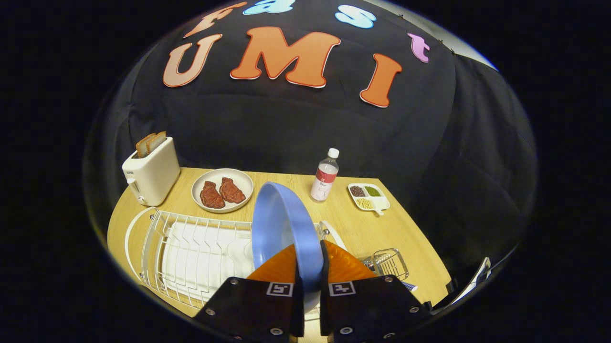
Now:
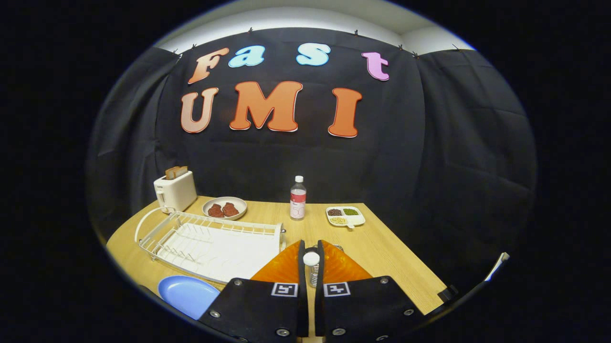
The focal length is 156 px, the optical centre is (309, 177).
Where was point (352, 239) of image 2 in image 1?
[381, 227]
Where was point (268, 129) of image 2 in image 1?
[285, 81]
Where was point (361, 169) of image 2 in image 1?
[382, 144]
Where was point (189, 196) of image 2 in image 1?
[170, 174]
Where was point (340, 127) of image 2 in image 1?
[373, 94]
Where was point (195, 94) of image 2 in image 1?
[189, 44]
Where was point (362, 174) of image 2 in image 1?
[382, 148]
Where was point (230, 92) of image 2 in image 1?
[239, 37]
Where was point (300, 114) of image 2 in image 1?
[331, 70]
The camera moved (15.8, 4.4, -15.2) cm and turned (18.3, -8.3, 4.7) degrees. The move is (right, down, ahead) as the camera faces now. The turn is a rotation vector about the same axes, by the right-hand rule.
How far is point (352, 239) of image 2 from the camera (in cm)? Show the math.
In image 1: (381, 227)
Lens distortion: too large to triangulate
Depth ~ 46.5 cm
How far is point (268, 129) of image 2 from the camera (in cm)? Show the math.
In image 1: (285, 81)
Lens distortion: too large to triangulate
Depth ~ 69.2 cm
